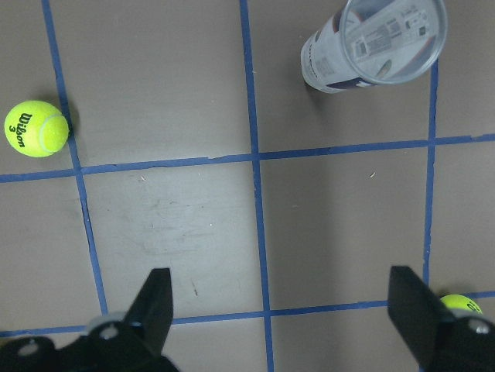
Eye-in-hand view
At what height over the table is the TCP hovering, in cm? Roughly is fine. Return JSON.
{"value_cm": 34}
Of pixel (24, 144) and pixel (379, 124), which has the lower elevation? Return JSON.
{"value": "pixel (379, 124)"}
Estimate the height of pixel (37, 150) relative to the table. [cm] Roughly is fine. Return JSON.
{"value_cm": 5}
